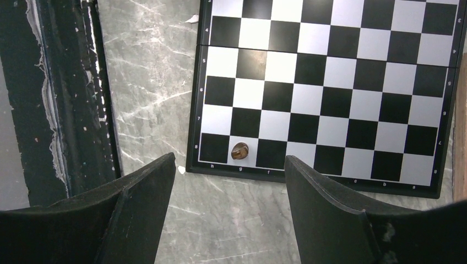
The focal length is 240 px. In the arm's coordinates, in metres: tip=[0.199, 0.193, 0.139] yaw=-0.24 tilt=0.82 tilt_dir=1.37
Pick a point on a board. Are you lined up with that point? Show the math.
Board: pixel (325, 82)
Going straight down, the gripper lands at: (237, 145)
Offset right in the picture: about 0.093 m
Offset up in the picture: about 0.065 m
Picture right, in the arm's axes = (cos(yaw), sin(yaw)) = (cos(-0.24), sin(-0.24)) = (0.971, -0.238)
Picture up, in the arm's axes = (-sin(yaw), cos(yaw)) = (0.238, 0.971)
Move = offset right * picture right + offset up * picture up = 0.093 * (0.971, -0.238) + 0.065 * (0.238, 0.971) = (0.106, 0.041) m
New position = tip + move = (0.199, 0.193) + (0.106, 0.041) = (0.305, 0.234) m
Distance to move = sqrt(0.106^2 + 0.041^2) = 0.114 m
Lined up (within 0.02 m)? 0.114 >= 0.02, so no
